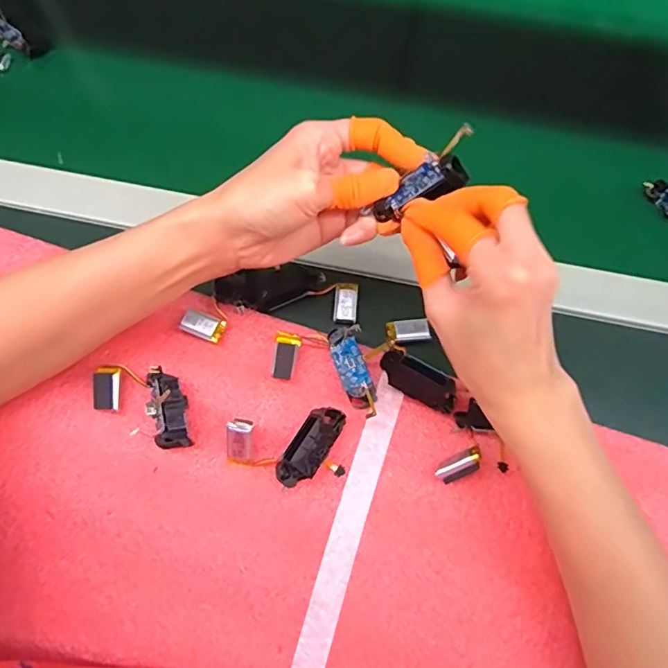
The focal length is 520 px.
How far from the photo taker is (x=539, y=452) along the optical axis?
269 millimetres

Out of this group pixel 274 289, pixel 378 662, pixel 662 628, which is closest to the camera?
pixel 662 628

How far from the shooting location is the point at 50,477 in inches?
13.34

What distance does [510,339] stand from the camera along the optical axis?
253 millimetres

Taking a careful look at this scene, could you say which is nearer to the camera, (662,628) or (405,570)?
(662,628)

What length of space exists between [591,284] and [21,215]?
466 mm

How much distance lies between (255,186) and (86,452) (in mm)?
210

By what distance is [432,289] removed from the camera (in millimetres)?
275

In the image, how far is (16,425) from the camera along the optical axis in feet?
1.145

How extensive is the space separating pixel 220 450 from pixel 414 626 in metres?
0.162

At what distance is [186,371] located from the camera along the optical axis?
0.363m

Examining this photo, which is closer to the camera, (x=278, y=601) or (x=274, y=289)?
(x=278, y=601)

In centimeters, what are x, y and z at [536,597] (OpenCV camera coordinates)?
(12.5, 16.3, 32.0)

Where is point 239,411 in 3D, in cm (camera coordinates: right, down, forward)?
(-6.5, 5.3, 35.5)

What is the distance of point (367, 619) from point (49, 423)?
24.4cm

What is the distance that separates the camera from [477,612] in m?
0.316

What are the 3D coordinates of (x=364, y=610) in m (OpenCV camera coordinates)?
(0.019, 0.169, 0.316)

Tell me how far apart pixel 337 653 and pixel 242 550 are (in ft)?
0.270

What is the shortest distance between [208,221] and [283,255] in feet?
0.165

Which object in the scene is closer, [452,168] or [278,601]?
[452,168]

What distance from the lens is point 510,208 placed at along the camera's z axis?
0.844ft

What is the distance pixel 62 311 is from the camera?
0.987 ft

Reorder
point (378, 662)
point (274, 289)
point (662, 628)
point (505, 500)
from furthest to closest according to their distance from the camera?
point (274, 289) → point (505, 500) → point (378, 662) → point (662, 628)
